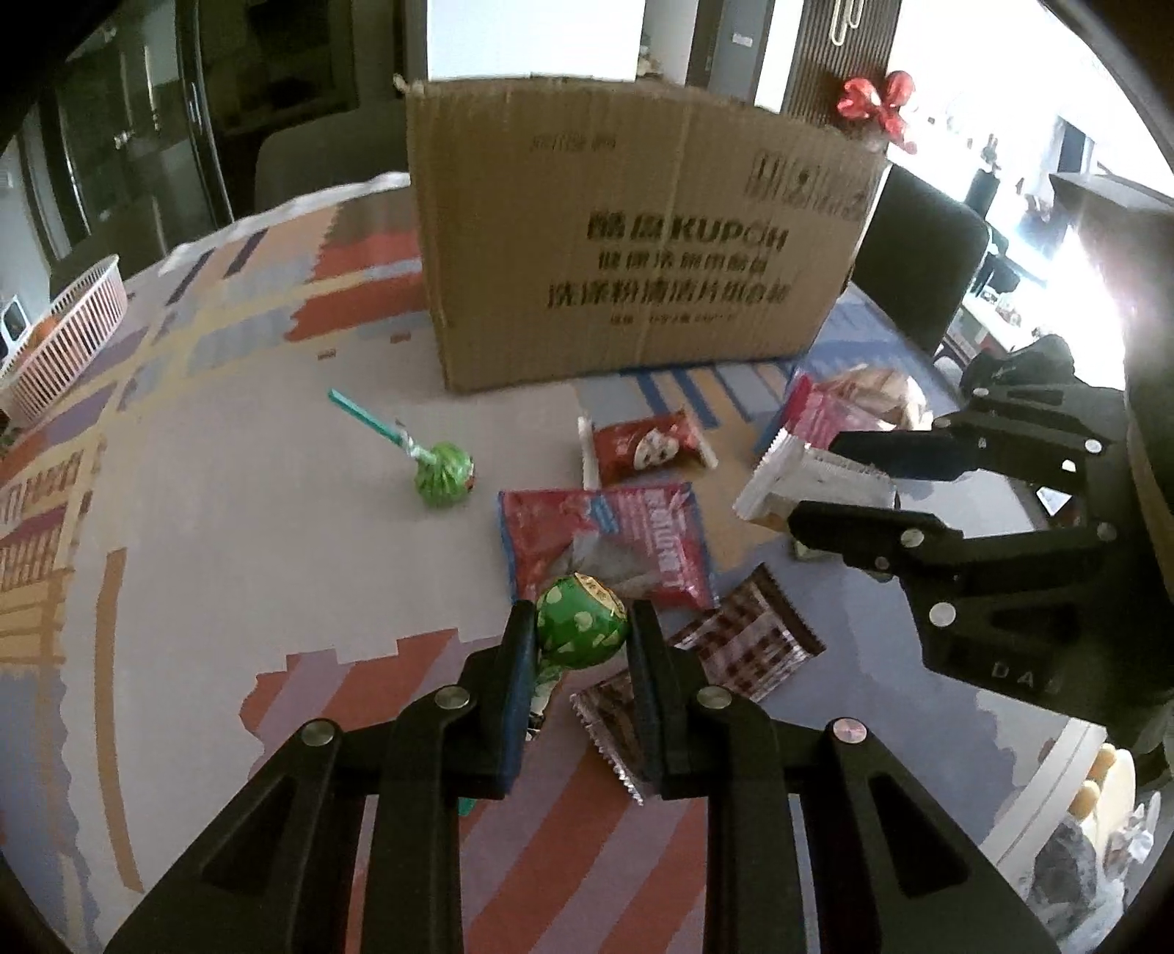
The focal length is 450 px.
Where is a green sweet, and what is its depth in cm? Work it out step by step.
Location: (446, 468)
Edges: (418, 492), (470, 458)
Apparent size = sqrt((470 - 418)^2 + (492 - 458)^2) = 62 px
Real size: about 2.6 cm
Depth = focal length * real size / apparent size = 450 * 2.6 / 62 = 18.9 cm
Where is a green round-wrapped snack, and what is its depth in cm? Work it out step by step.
Location: (580, 614)
Edges: (577, 573), (587, 667)
Apparent size = sqrt((587 - 577)^2 + (667 - 573)^2) = 95 px
Real size: about 2.4 cm
Depth = focal length * real size / apparent size = 450 * 2.4 / 95 = 11.4 cm
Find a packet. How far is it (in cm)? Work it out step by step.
Location: (654, 525)
Edges: (505, 555), (705, 545)
Apparent size = sqrt((705 - 505)^2 + (555 - 545)^2) = 200 px
Real size: about 7.9 cm
Depth = focal length * real size / apparent size = 450 * 7.9 / 200 = 17.8 cm
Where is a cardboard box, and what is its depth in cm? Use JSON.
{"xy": [601, 227], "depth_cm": 16.0}
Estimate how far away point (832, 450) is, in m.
0.15
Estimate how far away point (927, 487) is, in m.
0.22
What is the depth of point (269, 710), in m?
0.13
